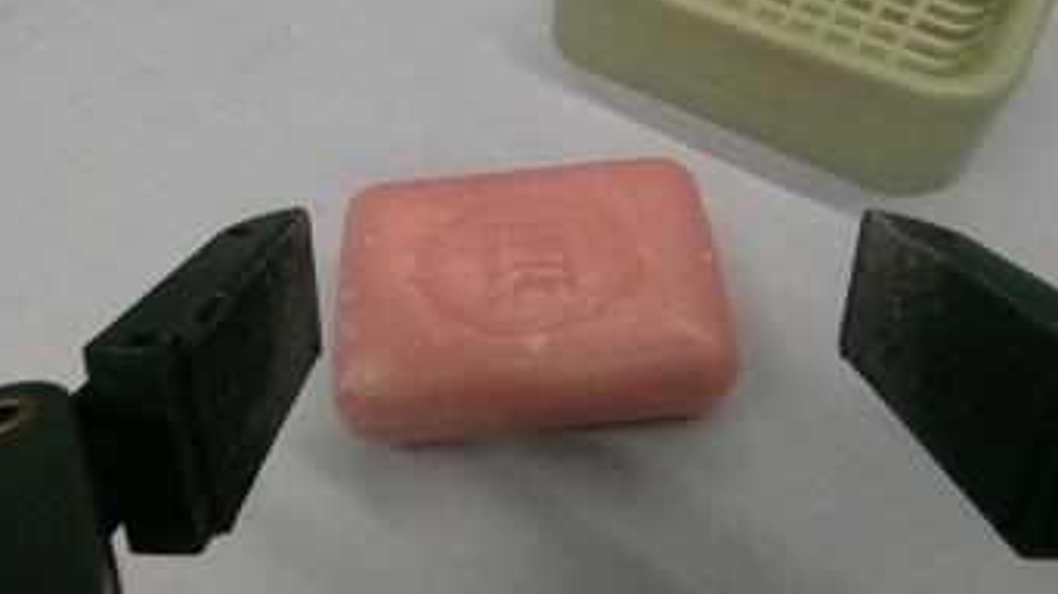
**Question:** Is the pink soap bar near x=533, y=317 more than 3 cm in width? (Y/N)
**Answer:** Y.

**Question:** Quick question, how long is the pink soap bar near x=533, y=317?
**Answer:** 7.4 cm.

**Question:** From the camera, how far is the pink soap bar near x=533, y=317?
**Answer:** 12.4 cm.

